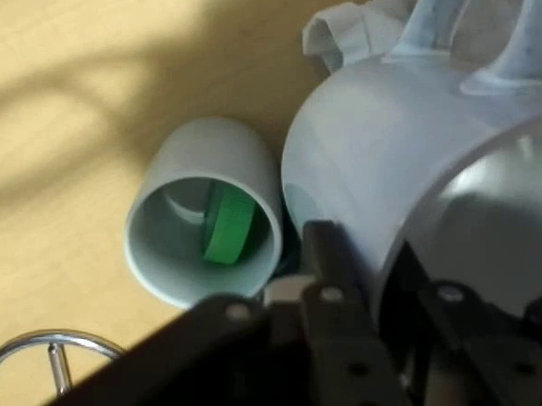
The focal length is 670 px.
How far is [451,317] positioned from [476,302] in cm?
1.0

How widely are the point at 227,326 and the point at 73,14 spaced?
286 millimetres

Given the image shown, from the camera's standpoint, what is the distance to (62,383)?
17.62 inches

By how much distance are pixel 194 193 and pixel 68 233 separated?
96 millimetres

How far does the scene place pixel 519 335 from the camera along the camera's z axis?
0.12m

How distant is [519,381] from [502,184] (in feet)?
0.46

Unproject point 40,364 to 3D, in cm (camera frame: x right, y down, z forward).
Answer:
(-15.9, 11.2, 45.4)

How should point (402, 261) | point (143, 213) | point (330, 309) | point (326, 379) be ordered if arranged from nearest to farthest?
point (326, 379), point (330, 309), point (402, 261), point (143, 213)

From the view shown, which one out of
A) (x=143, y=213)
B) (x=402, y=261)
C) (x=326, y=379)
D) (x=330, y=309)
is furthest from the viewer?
(x=143, y=213)

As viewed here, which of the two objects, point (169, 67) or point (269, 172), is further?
point (169, 67)

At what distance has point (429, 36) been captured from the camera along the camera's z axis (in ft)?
0.63

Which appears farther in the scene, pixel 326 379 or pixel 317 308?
pixel 317 308

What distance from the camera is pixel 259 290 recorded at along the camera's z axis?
32.1 cm

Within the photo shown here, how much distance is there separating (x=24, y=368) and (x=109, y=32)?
24.5 cm

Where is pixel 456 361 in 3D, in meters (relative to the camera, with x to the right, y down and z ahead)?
(0.029, 0.025, 0.109)

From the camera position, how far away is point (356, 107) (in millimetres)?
183

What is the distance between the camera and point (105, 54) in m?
0.36

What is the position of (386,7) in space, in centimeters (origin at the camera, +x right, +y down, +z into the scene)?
(5.6, -9.7, 33.2)

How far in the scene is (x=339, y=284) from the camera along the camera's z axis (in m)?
0.13

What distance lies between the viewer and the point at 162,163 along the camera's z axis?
33.2 centimetres

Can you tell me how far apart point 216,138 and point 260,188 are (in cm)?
5.3

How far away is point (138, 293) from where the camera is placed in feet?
1.41

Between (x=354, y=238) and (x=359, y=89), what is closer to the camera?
(x=354, y=238)
